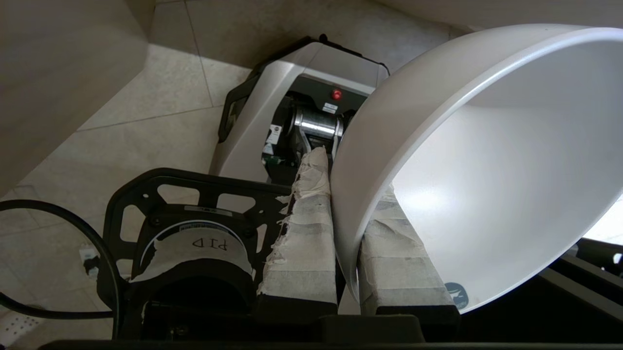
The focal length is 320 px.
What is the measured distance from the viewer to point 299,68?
0.85 metres

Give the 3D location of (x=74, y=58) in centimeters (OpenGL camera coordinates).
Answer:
(-33.6, 17.3, -44.4)

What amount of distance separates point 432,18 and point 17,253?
5.727 ft

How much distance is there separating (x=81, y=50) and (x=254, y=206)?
39.5cm

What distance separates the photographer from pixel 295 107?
95.5 cm

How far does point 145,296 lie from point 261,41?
978mm

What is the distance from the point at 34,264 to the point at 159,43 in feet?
3.35

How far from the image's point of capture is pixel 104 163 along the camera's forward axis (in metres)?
1.09

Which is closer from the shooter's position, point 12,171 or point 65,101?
point 12,171

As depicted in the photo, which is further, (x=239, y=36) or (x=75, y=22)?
(x=239, y=36)

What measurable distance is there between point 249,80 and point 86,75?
0.42m

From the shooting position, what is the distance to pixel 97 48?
52.3 cm

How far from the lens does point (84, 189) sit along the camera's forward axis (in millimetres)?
1120

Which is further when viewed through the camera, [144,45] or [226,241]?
[144,45]

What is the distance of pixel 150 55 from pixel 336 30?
0.60 metres

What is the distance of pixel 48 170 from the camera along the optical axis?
3.466ft

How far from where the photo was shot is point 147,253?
9.78 inches

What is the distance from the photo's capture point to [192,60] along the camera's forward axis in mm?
992

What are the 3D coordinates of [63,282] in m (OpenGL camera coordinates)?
(-1.037, -0.430, -1.304)

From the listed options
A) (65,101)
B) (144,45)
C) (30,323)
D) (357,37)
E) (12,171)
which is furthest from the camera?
(30,323)

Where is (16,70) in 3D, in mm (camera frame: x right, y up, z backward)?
(-299, 112, -317)

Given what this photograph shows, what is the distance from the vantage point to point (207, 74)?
102.5cm

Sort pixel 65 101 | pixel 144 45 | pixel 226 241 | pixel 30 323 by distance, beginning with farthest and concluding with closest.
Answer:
pixel 30 323, pixel 144 45, pixel 65 101, pixel 226 241
